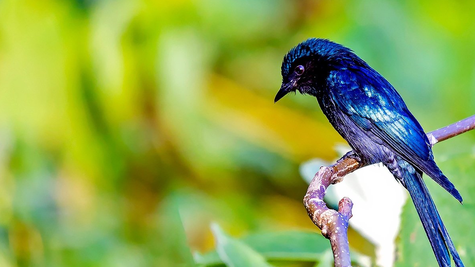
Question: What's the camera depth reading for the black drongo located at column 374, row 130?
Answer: 511 millimetres

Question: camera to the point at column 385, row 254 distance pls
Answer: 638 millimetres

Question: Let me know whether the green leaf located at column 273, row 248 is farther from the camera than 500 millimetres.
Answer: yes

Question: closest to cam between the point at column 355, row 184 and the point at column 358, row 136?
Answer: the point at column 358, row 136

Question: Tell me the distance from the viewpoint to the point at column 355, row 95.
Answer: 515 millimetres

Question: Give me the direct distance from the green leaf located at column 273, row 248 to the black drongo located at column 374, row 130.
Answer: 198 millimetres

